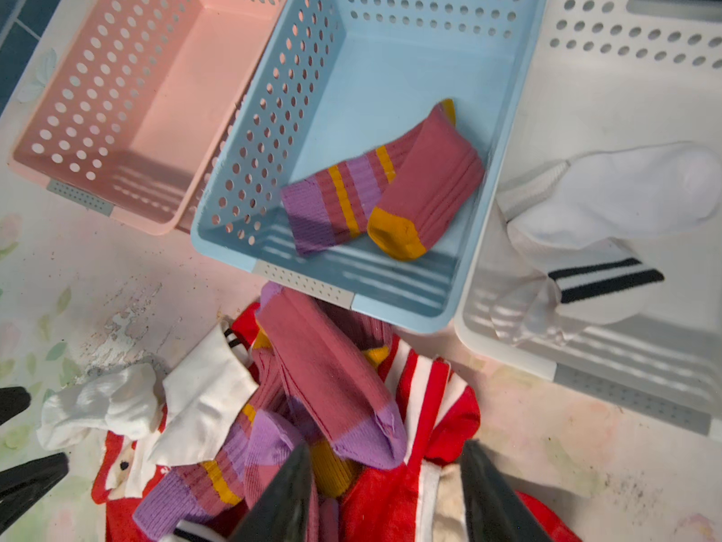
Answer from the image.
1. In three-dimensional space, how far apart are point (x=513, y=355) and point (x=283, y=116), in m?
0.28 m
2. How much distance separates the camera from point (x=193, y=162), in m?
0.37 m
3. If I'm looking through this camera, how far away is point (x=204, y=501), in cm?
25 cm
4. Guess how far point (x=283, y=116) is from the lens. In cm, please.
30 cm
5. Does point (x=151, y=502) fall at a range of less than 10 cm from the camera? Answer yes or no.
no
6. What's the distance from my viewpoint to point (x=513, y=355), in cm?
18 cm
